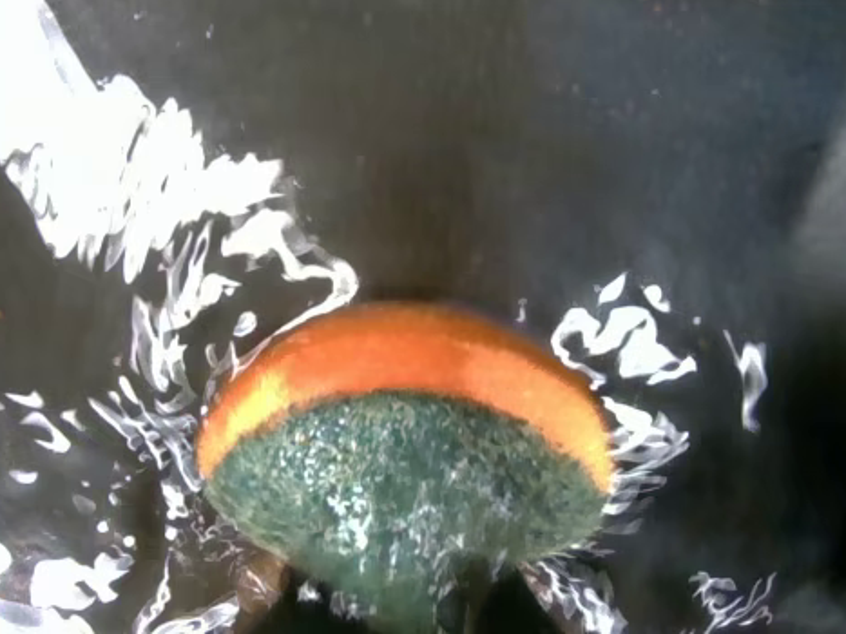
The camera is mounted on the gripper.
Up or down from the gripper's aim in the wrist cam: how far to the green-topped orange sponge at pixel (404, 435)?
About 2.2 centimetres up.
